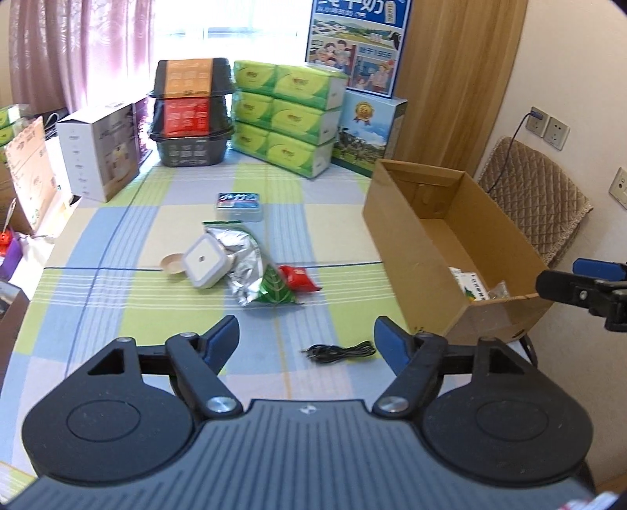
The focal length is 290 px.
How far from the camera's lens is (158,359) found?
84 millimetres

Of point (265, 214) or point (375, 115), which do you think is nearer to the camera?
point (265, 214)

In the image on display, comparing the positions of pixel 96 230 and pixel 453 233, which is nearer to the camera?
pixel 96 230

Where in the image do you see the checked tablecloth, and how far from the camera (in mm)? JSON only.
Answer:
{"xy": [117, 235], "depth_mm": 445}

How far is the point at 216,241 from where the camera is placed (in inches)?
15.78

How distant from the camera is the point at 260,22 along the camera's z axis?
4.399 ft

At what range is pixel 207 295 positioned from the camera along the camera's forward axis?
39.4 centimetres

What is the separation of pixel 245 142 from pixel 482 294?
633mm

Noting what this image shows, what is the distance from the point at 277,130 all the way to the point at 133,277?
0.446 meters

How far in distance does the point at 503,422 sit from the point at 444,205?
0.621 metres

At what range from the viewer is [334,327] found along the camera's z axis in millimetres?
385

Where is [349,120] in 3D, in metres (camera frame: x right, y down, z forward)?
(0.102, -0.312, 0.655)

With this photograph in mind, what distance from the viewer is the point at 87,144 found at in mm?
415

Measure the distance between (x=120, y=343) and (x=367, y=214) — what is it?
1.718 feet

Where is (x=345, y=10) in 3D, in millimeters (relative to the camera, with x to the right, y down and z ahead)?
(86, -541, 493)

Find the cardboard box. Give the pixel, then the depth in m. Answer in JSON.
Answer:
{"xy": [407, 251], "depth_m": 0.399}

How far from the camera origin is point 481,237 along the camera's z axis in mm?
498

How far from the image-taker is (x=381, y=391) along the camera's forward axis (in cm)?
31.8

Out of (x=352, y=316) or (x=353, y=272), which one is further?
(x=353, y=272)
